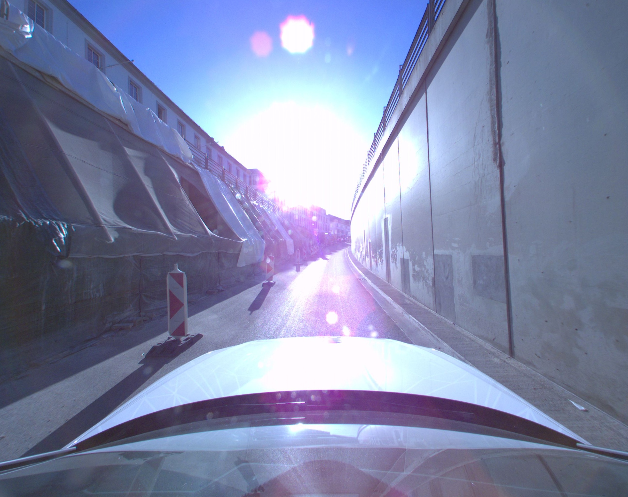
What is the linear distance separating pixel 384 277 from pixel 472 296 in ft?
19.7

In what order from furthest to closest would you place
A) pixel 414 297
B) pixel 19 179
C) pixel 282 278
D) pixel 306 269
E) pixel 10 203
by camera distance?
1. pixel 306 269
2. pixel 282 278
3. pixel 414 297
4. pixel 19 179
5. pixel 10 203

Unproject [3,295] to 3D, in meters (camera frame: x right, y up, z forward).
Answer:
(-4.02, -0.61, 2.99)

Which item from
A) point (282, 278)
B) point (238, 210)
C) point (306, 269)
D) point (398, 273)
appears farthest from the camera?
point (306, 269)

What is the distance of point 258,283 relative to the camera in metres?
10.0

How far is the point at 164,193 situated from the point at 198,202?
32.1 ft

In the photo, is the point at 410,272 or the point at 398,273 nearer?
the point at 410,272

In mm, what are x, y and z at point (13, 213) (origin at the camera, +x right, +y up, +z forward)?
(-4109, 442, 3170)

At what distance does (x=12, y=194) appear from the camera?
3.31 metres

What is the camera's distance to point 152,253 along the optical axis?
5.59m

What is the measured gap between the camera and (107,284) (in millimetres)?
4418

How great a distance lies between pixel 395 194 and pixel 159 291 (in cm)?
719

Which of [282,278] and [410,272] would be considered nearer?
[410,272]

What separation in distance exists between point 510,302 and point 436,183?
2.61m

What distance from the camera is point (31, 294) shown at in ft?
10.8

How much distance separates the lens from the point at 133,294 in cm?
507

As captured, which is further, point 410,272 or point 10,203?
point 410,272

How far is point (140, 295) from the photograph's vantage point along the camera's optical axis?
528 centimetres

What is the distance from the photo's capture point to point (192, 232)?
7292 mm

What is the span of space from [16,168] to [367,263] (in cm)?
1326

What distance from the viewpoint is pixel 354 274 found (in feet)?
41.2

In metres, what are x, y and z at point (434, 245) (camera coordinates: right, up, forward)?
(2.43, 0.02, 4.93)

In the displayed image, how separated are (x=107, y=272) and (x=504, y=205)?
21.6ft
